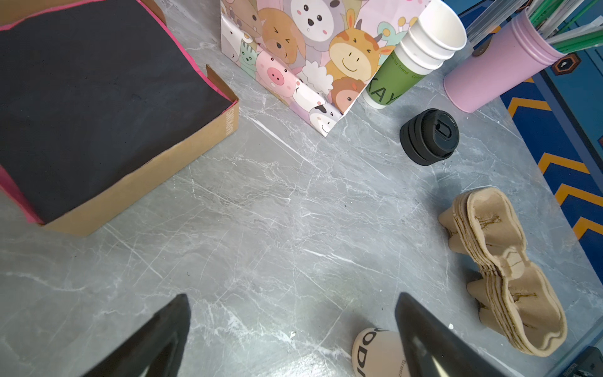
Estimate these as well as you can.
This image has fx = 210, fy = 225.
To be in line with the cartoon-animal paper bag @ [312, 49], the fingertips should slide 2.1 cm right.
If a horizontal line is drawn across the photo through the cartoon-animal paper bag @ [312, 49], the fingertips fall below it.
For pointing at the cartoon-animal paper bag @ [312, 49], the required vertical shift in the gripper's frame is up.
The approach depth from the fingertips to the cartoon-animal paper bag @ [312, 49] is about 22.1 cm.
